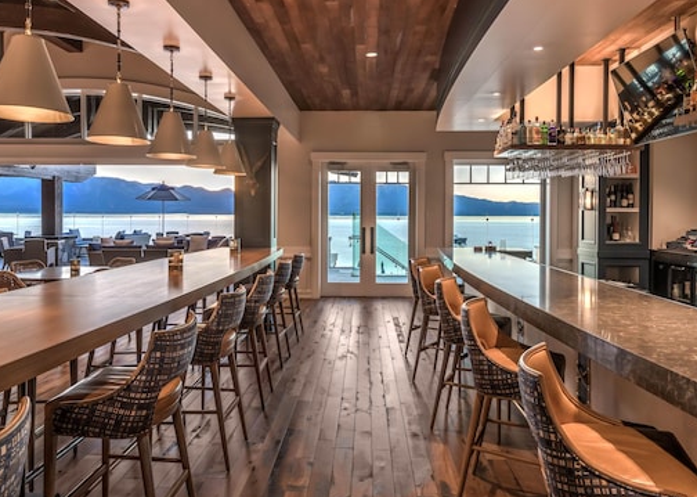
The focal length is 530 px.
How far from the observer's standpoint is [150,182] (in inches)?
925

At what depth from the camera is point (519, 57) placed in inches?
153

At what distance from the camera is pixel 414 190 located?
8.64 m

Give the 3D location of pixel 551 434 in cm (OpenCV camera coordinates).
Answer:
(54, 49, 141)

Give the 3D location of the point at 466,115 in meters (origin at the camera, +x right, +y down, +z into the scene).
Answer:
(1.44, -1.62, 6.30)

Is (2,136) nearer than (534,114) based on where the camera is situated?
No

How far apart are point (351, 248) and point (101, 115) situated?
570 cm

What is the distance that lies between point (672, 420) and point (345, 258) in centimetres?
705

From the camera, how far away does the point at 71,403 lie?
84.3 inches

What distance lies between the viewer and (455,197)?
28.4 ft

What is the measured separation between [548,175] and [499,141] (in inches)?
38.4

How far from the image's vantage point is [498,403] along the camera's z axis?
3.30 m

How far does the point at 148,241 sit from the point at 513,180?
411 inches

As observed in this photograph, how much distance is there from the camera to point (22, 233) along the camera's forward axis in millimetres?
21054

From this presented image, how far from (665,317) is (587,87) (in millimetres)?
4891

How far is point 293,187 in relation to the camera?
8714mm

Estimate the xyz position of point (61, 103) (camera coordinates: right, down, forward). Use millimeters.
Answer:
(-1414, -721, 2673)

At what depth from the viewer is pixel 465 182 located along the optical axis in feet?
28.7

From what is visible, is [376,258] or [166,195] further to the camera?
[166,195]

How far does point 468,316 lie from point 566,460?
1.12 meters

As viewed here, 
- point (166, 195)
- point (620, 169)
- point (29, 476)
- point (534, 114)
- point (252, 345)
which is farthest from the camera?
point (166, 195)

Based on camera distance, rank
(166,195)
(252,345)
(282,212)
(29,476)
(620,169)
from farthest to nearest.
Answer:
(166,195), (282,212), (620,169), (252,345), (29,476)

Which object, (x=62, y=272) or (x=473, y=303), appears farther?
(x=62, y=272)
